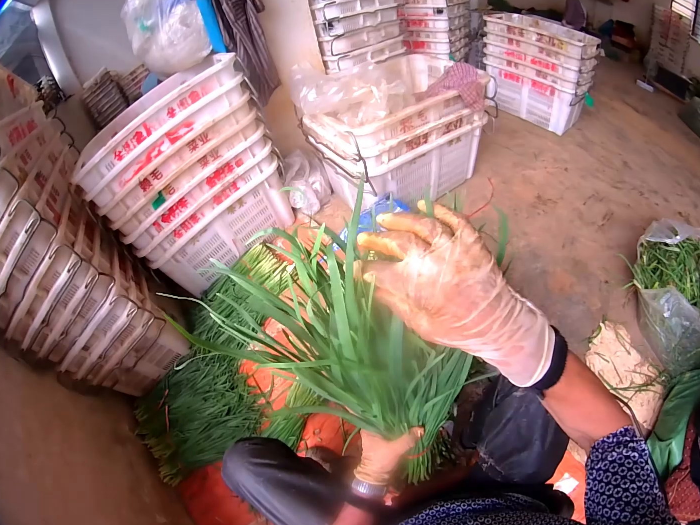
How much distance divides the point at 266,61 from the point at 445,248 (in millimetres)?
1142

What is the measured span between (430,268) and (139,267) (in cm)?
106.2

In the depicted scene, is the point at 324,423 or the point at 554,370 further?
the point at 324,423

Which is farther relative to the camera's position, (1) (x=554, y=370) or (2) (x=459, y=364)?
(2) (x=459, y=364)

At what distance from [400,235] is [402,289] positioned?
46 mm

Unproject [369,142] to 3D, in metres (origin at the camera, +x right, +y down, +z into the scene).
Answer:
(0.050, -0.360, 0.876)

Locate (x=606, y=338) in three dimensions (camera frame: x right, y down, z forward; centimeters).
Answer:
(90.4, 27.1, 78.9)

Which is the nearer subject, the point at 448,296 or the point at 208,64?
the point at 448,296

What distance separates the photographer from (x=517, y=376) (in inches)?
8.93

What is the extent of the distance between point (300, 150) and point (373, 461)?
4.001 feet

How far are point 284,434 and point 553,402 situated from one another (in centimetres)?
76.8

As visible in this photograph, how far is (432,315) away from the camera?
0.778 feet

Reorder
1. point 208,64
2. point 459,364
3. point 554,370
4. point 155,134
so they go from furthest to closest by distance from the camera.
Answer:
point 208,64
point 155,134
point 459,364
point 554,370

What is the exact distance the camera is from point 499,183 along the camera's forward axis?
4.214ft

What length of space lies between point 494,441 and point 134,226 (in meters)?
1.141

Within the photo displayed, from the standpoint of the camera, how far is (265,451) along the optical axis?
479 millimetres

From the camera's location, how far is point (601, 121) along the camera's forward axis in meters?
1.466

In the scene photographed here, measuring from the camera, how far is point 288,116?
1.219 m

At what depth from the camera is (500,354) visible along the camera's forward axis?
0.231m

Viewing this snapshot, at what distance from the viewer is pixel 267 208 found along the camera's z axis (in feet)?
3.868

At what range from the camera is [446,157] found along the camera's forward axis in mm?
1111

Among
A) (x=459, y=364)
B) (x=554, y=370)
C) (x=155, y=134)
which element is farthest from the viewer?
(x=155, y=134)

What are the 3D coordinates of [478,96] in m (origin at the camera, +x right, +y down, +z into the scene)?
(0.427, -0.587, 0.890)
